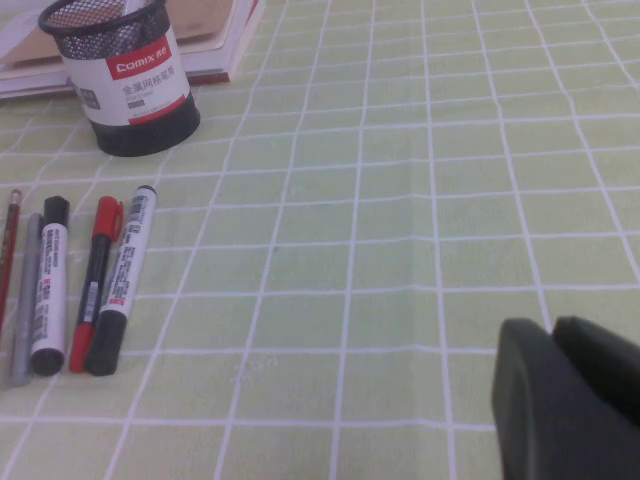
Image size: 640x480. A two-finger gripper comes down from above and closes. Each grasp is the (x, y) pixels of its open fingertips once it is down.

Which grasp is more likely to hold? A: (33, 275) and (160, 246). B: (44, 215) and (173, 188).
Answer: A

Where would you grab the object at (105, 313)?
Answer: [[26, 286], [163, 262]]

